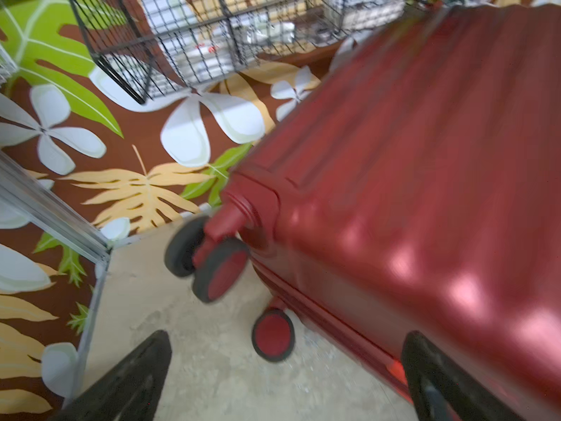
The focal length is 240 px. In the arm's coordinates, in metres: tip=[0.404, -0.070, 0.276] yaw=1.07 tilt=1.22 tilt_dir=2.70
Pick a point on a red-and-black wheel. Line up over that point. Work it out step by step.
Red-and-black wheel: at (190, 236)
Spot straight below the gripper: (323, 411)
Offset right in the image ≈ -0.080 m
Offset up in the image ≈ 0.083 m
Image right, in the arm's axes = (cos(yaw), sin(yaw)) = (cos(1.07), sin(1.07)) = (0.480, 0.877)
Image up, in the arm's axes = (-sin(yaw), cos(yaw)) = (-0.877, 0.480)
Move = offset right × image right + offset up × image up = -0.080 × (0.480, 0.877) + 0.083 × (-0.877, 0.480) = (-0.111, -0.030) m
Target = tip + move = (0.404, -0.070) + (-0.111, -0.030) = (0.293, -0.100) m
Distance to move = √((-0.111)² + (-0.030)²) = 0.115 m
Lined up already (within 0.02 m)? 0.115 ≥ 0.02, so no
